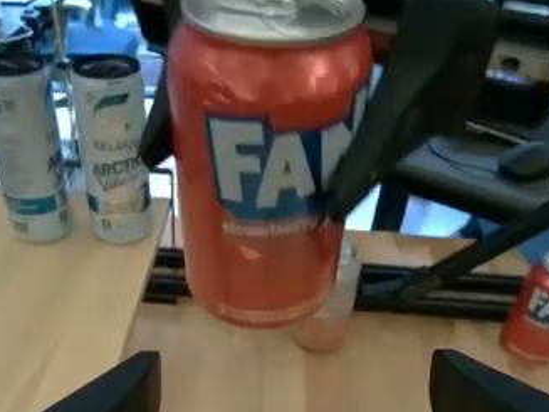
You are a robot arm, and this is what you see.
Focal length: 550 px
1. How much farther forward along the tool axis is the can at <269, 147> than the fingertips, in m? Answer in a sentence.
For the fingertips to be even with the can at <269, 147>, the arm must advance 0.066 m.
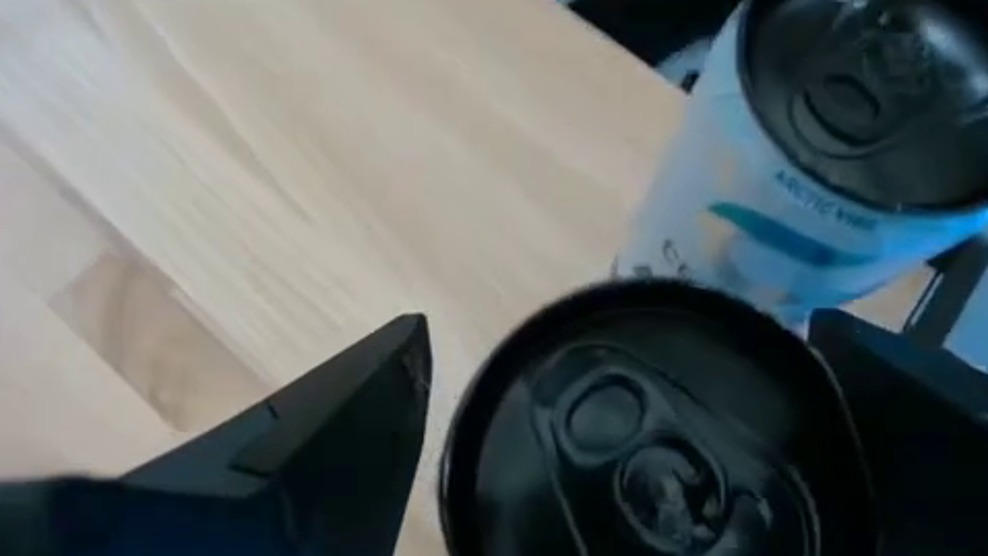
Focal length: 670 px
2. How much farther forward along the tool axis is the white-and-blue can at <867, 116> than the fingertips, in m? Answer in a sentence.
For the fingertips to be even with the white-and-blue can at <867, 116>, the arm must advance 0.010 m.
